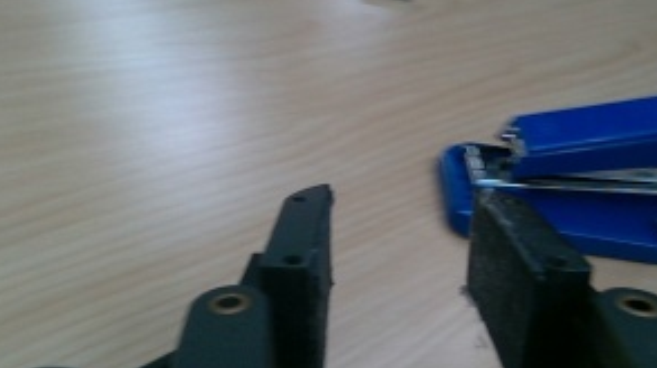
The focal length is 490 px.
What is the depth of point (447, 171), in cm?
20.5
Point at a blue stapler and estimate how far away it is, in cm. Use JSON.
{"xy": [620, 167], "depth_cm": 18.1}
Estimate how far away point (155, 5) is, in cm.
29.6
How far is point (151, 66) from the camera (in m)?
0.248
